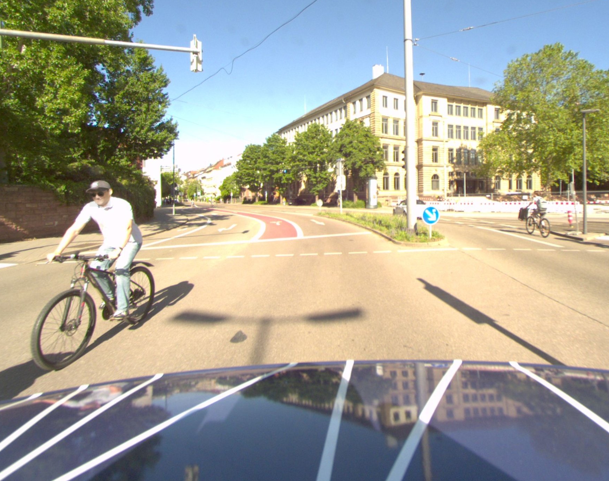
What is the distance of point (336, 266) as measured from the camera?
26.5 ft

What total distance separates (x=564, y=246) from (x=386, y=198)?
136ft

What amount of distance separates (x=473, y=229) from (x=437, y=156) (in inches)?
1669

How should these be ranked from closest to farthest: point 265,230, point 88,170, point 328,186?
point 265,230
point 88,170
point 328,186

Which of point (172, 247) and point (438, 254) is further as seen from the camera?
point (172, 247)

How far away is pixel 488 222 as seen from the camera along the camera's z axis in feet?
60.4

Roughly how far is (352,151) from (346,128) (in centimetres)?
513

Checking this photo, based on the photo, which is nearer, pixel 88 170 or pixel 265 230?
pixel 265 230

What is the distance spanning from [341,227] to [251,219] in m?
11.6

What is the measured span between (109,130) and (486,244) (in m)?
32.9

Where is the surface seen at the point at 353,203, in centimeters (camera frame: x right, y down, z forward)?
(737, -539, 4549)

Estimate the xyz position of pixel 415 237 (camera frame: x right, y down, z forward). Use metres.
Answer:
(3.84, -0.09, 10.48)

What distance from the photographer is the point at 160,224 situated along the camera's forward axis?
2400cm

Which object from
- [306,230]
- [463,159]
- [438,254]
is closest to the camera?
[438,254]

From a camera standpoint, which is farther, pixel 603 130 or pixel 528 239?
pixel 603 130

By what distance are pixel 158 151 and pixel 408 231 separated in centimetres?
2742

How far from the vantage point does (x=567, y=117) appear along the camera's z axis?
3099 centimetres

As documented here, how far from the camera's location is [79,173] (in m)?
20.4

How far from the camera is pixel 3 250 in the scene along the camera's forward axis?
13.6m

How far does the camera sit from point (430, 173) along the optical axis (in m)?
51.3

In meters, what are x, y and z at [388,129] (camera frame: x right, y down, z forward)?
(14.05, -18.30, 49.65)

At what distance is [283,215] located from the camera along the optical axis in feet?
106

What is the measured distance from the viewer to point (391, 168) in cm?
5016
